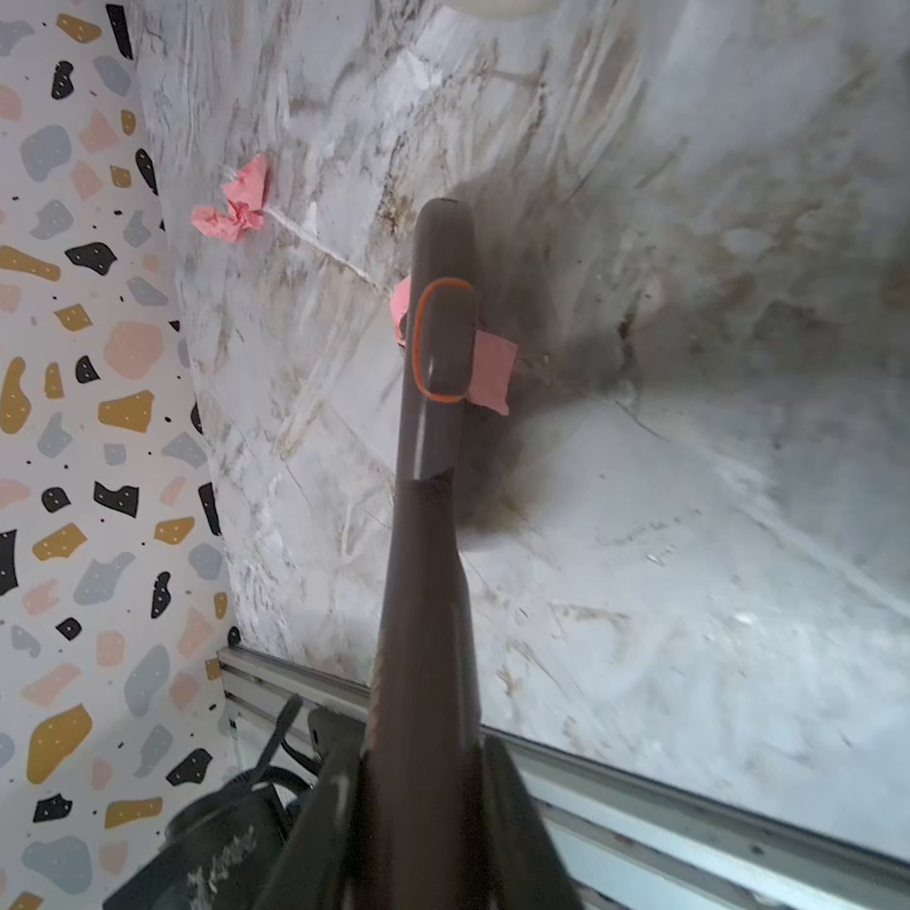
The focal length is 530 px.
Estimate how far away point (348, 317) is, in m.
0.307
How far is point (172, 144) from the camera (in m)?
0.473
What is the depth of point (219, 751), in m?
0.564
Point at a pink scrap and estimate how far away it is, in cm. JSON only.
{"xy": [244, 190], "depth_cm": 35.1}
